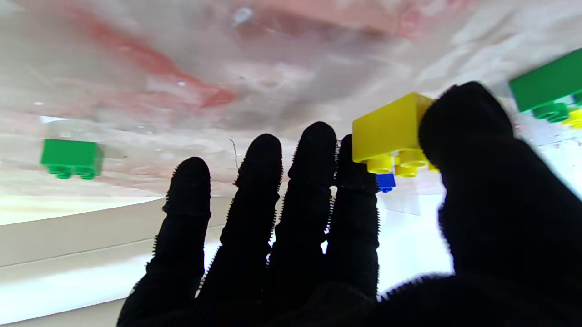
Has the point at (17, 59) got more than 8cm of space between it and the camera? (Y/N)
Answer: Y
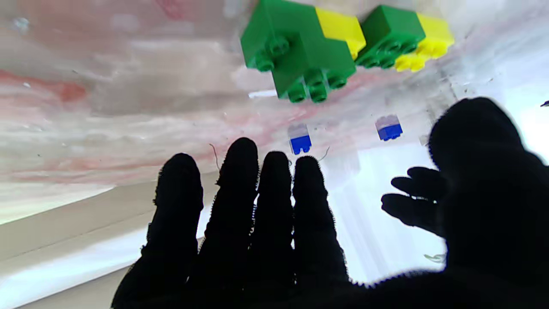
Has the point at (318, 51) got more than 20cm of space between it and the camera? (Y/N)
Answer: N
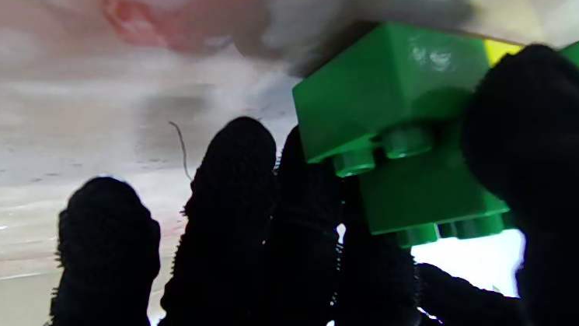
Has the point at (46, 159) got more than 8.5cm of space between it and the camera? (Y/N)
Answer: Y
